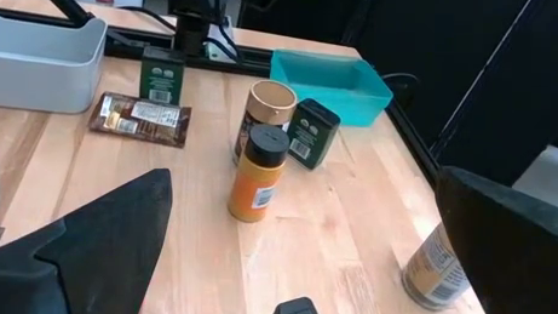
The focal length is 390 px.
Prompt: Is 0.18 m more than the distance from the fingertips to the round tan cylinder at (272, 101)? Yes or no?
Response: no

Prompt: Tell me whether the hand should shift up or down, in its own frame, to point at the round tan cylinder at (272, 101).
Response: down

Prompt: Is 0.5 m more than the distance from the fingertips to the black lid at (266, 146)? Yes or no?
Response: yes

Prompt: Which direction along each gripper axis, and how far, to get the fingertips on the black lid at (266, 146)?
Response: left by 0.007 m / down by 0.108 m / forward by 0.258 m

